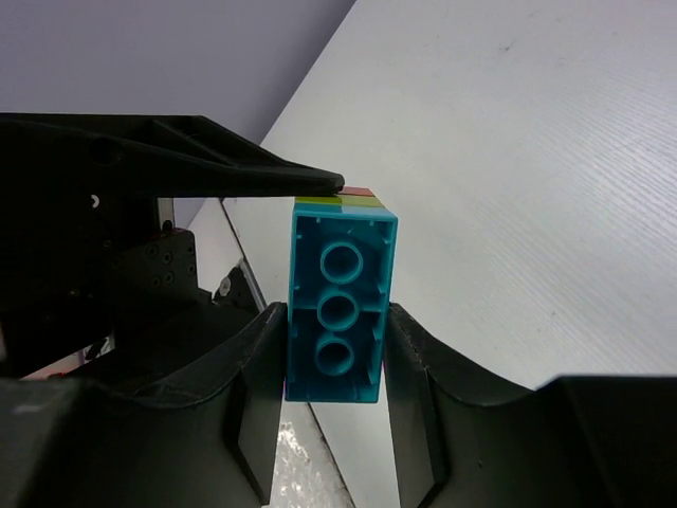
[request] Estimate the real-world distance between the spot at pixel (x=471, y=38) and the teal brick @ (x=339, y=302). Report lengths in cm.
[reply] 41.9 cm
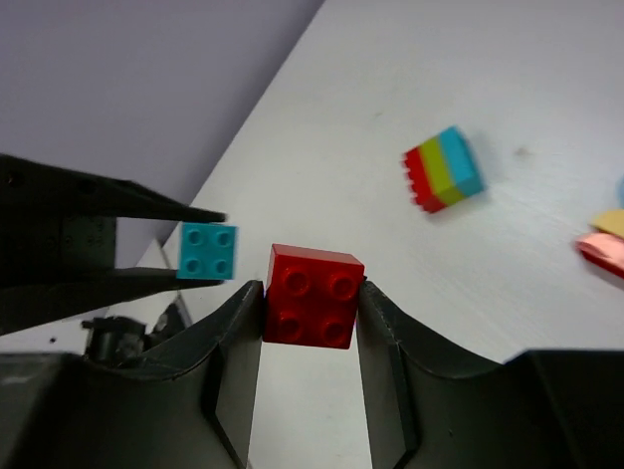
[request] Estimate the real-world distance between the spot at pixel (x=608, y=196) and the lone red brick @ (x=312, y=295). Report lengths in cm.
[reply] 29.0 cm
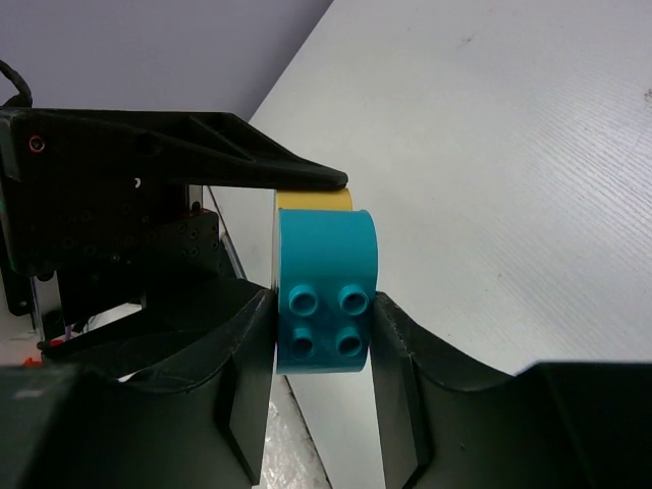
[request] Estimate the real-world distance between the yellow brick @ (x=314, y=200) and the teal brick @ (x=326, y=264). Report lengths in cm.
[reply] 4.2 cm
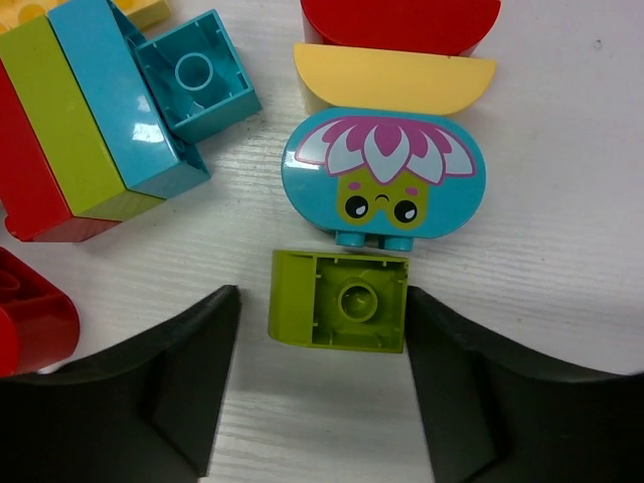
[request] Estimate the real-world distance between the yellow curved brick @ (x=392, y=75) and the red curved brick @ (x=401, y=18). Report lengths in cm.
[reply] 1.9 cm
